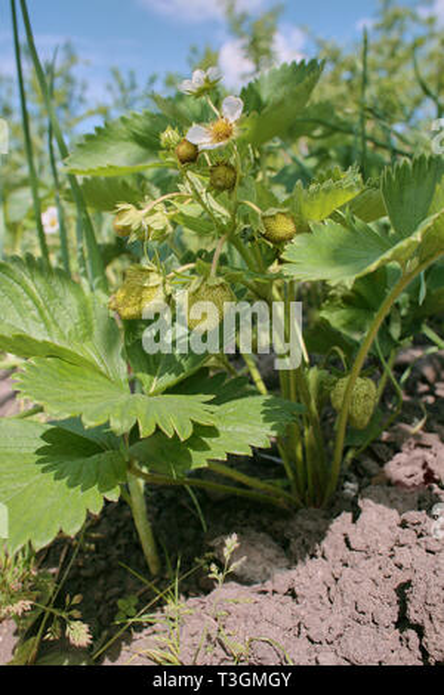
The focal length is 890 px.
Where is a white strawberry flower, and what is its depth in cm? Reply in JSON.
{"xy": [218, 127], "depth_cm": 26.0}
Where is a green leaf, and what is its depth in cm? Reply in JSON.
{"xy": [108, 399], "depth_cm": 27.6}
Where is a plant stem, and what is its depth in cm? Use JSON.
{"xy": [207, 487], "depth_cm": 31.3}
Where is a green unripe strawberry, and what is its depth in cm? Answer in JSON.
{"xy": [136, 293], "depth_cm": 27.4}
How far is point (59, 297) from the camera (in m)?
0.317
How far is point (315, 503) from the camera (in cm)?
34.1
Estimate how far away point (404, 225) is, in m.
0.266
